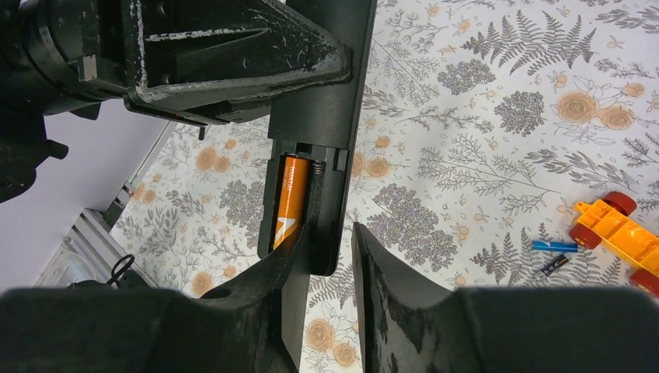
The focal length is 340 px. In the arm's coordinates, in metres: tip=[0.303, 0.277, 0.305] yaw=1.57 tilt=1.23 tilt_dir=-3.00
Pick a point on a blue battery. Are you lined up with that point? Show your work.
Blue battery: pixel (541, 245)
Spot straight below the gripper: (330, 231)
Gap right in the image ≈ 0.128 m
Gap up in the image ≈ 0.029 m, ignoring height (the point only appears below the landing spot because of the viewpoint)
Image right, in the arm's axes = (cos(yaw), sin(yaw)) = (cos(1.57), sin(1.57)) = (0.001, 1.000)
Image up, in the arm's axes = (-sin(yaw), cos(yaw)) = (-1.000, 0.001)
Move = gap right × image right + gap up × image up = 0.128 × (0.001, 1.000) + 0.029 × (-1.000, 0.001) = (-0.029, 0.128) m
Goal = tip + move = (0.303, 0.277) + (-0.029, 0.128) = (0.274, 0.405) m
Distance to move = √((-0.029)² + 0.128²) = 0.131 m
Lined up (within 0.02 m)? 0.131 ≥ 0.02, so no
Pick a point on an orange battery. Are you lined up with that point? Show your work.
Orange battery: pixel (296, 167)
Spot straight below the gripper: (330, 231)
Gap right in the image ≈ -0.006 m
Gap up in the image ≈ 0.023 m
Image right, in the arm's axes = (cos(yaw), sin(yaw)) = (cos(1.57), sin(1.57)) = (0.001, 1.000)
Image up, in the arm's axes = (-sin(yaw), cos(yaw)) = (-1.000, 0.001)
Move = gap right × image right + gap up × image up = -0.006 × (0.001, 1.000) + 0.023 × (-1.000, 0.001) = (-0.023, -0.006) m
Goal = tip + move = (0.303, 0.277) + (-0.023, -0.006) = (0.280, 0.271) m
Distance to move = √((-0.023)² + (-0.006)²) = 0.024 m
Lined up (within 0.02 m)? 0.024 ≥ 0.02, so no
